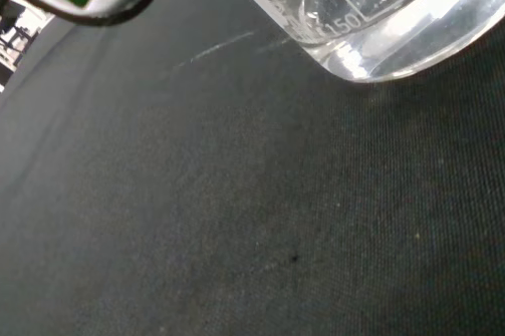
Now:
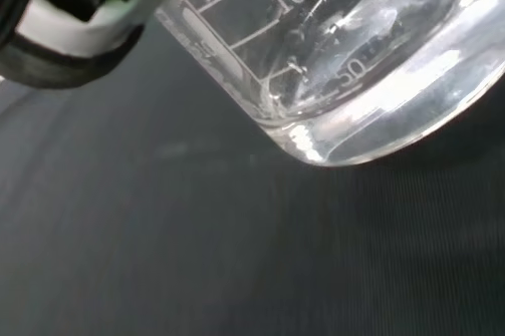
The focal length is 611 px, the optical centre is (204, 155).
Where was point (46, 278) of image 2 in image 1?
[101, 179]
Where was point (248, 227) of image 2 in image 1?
[280, 94]
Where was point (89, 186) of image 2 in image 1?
[132, 96]
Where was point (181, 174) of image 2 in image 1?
[216, 65]
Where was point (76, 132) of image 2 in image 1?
[117, 54]
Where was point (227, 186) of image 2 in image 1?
[259, 65]
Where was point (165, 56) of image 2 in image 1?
out of view
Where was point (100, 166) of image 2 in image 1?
[141, 77]
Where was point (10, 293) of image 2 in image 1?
[70, 198]
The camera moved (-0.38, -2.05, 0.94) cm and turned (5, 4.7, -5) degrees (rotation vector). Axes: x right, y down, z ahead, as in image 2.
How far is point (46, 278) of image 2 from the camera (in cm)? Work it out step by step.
Match in image 1: (101, 179)
Lens distortion: small
Without the rotation = (101, 179) rotated by (-5, -4.7, 5) degrees = (44, 222)
Shift in y = 222 - 278 = -56 px
Pixels from centre = 222 - 155 = 67 px
Depth = (focal length * move down - pixels from centre * move ahead) / shift = (611 * (-2.05) - 67 * 0.94) / (-56) = (-1252.55 - 62.98) / (-56) = -1315.53 / (-56) = 23.5 cm
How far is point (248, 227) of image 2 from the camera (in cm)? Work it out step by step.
Match in image 1: (280, 94)
Lens distortion: small
Without the rotation = (280, 94) rotated by (-5, -4.7, 5) degrees = (232, 152)
Shift in y = 152 - 227 = -75 px
Pixels from centre = 152 - 155 = -3 px
Depth = (focal length * move down - pixels from centre * move ahead) / shift = (611 * (-2.05) - (-3) * 0.94) / (-75) = (-1252.55 - (-2.82)) / (-75) = -1249.73 / (-75) = 16.7 cm
